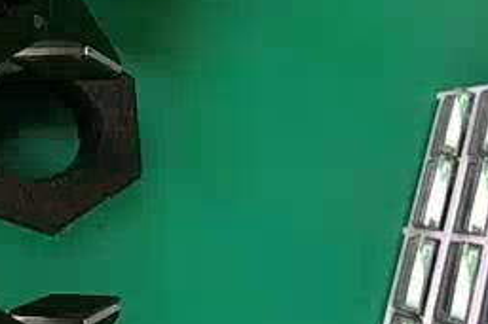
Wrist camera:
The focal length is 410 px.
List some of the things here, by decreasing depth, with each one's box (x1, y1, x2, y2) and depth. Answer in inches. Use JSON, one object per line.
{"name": "small clear-lidded box", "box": [429, 91, 473, 155], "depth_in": 16.8}
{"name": "small clear-lidded box", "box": [414, 155, 458, 229], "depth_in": 16.1}
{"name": "small clear-lidded box", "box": [395, 237, 439, 315], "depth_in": 15.6}

